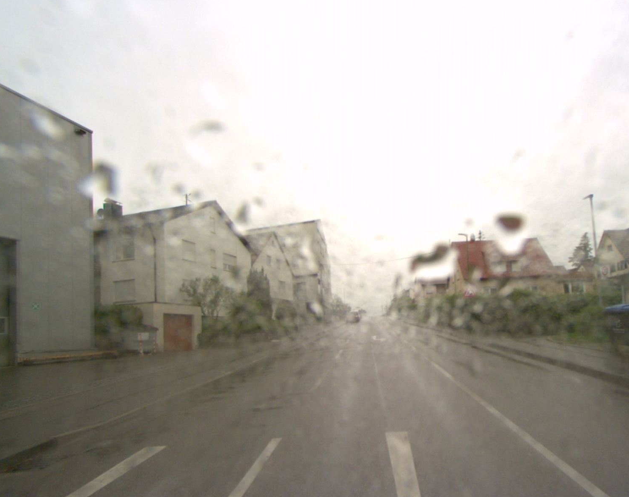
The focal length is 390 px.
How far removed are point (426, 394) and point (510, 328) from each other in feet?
51.8

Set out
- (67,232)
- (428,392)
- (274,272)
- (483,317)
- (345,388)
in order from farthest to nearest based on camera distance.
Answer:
(274,272), (483,317), (67,232), (345,388), (428,392)

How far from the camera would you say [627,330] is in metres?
8.66

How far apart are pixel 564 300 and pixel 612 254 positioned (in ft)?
109

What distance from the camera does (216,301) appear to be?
2640 cm

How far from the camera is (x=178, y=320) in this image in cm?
2331

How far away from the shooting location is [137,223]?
28.3 metres

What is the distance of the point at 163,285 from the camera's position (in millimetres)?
26226

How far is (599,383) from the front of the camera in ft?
22.8

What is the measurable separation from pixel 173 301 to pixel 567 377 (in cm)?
2382

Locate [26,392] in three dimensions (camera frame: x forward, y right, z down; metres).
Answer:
(9.67, -6.65, 3.44)

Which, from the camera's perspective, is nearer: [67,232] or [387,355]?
[387,355]

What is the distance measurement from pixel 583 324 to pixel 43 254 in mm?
22397

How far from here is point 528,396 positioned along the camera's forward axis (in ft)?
20.5

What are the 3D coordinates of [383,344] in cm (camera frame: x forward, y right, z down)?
(1781, 337, 461)

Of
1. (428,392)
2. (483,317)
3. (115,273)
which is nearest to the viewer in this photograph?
(428,392)

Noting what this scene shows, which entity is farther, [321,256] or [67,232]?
[321,256]

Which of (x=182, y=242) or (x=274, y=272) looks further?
(x=274, y=272)

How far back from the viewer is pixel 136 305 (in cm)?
2202

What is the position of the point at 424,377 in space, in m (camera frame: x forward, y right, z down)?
(8.69, 2.69, 3.11)

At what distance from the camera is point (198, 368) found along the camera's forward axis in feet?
42.7

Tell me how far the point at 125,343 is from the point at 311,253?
42.5 metres

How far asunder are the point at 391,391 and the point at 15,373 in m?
13.4
